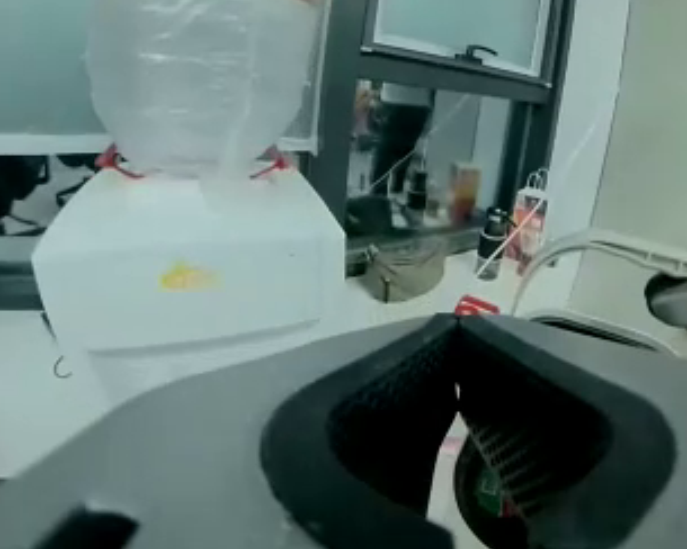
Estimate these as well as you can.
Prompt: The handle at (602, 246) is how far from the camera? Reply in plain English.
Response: Close to 184 mm.

